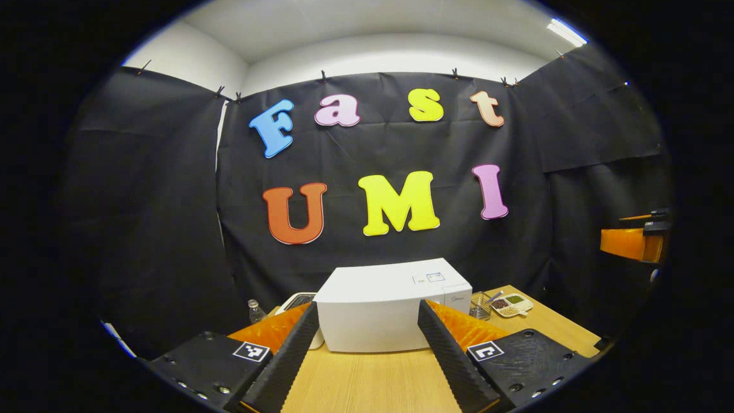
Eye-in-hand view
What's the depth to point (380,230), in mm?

867 mm

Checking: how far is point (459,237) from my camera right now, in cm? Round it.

84 cm

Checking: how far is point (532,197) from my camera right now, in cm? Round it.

80 cm

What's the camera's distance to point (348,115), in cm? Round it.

90 cm

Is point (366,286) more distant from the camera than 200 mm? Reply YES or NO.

YES

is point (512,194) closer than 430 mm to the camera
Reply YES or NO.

NO

